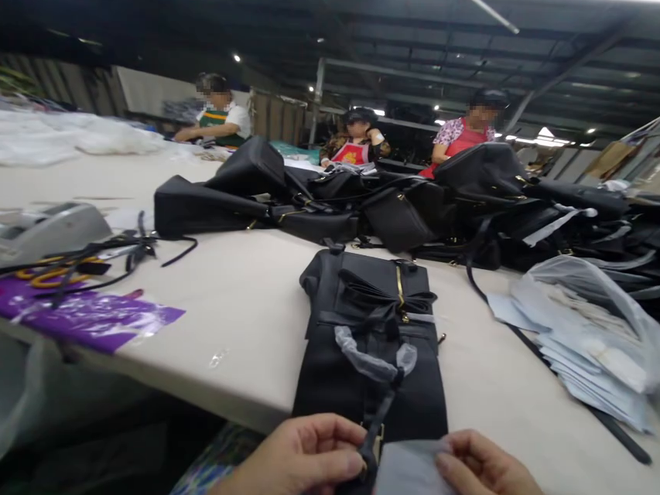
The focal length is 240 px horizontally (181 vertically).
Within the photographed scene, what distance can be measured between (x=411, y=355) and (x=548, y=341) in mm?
313

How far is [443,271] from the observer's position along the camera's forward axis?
0.644 meters

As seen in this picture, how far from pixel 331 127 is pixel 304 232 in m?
3.144

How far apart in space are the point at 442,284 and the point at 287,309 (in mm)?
379

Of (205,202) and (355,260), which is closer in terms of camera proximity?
(355,260)

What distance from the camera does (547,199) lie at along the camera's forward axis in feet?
1.926

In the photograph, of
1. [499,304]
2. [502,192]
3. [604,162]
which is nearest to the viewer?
[499,304]

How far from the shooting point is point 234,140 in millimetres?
1956

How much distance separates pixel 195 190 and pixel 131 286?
1.051ft

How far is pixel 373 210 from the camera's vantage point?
74.6 centimetres

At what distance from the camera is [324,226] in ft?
2.282

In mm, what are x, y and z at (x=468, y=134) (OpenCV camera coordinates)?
(882, -956, 1397)

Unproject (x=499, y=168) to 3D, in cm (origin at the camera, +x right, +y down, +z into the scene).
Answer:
(48.0, -29.6, 61.8)

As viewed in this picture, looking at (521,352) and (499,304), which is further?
(499,304)

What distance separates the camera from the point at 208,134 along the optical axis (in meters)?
1.820

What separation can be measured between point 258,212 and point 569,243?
2.814 ft

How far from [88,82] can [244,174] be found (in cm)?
401.9

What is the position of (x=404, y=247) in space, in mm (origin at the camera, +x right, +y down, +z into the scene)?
(202, -1, 639)

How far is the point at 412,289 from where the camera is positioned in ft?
1.605

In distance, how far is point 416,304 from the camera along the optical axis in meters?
0.437

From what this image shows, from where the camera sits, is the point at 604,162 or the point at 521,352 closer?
the point at 521,352

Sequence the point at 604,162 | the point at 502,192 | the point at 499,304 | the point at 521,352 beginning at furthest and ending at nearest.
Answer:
the point at 604,162
the point at 502,192
the point at 499,304
the point at 521,352

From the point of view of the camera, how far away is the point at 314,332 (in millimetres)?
382
